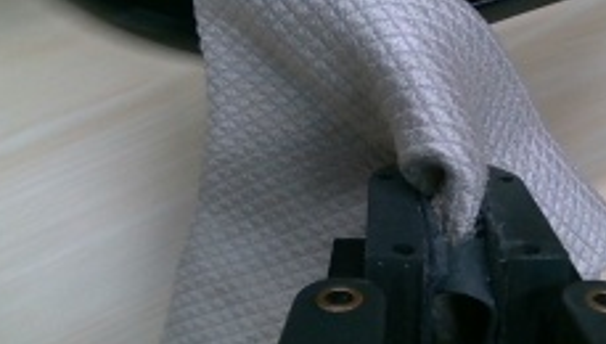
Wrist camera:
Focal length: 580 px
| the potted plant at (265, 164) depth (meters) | Not visible. |
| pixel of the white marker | Not in view. |
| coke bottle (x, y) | No coke bottle in view. |
